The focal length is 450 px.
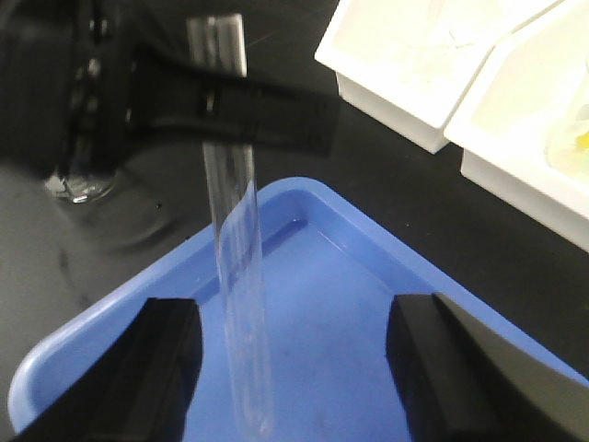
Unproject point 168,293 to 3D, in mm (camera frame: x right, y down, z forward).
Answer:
(-96, 63, 345)

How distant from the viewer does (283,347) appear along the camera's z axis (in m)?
0.332

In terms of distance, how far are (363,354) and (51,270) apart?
10.35 inches

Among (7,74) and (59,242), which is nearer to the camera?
(7,74)

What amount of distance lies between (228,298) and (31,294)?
0.741 feet

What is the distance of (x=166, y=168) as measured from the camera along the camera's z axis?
0.454 meters

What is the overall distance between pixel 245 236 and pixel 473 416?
114 millimetres

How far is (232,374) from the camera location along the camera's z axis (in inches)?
12.70

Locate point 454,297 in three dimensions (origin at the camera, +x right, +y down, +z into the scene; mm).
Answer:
(106, 60, 311)

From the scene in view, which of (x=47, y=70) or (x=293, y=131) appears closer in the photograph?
(x=47, y=70)

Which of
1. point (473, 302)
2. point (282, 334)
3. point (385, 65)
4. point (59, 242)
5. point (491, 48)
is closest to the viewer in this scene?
point (473, 302)

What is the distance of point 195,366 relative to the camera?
0.105 metres

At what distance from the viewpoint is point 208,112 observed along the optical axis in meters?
0.139

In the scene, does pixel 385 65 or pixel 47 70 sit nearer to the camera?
pixel 47 70

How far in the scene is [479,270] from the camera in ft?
1.183

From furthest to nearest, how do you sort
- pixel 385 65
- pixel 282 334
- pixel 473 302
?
pixel 385 65
pixel 282 334
pixel 473 302

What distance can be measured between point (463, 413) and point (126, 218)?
0.388 meters

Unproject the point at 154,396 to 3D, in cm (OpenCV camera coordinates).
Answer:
(-2.4, 3.2, 7.8)

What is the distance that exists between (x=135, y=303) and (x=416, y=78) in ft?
1.087

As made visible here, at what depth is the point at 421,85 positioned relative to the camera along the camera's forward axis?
43.7 centimetres

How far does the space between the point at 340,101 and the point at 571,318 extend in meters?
0.301

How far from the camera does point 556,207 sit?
34.4cm

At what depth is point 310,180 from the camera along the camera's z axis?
0.395m
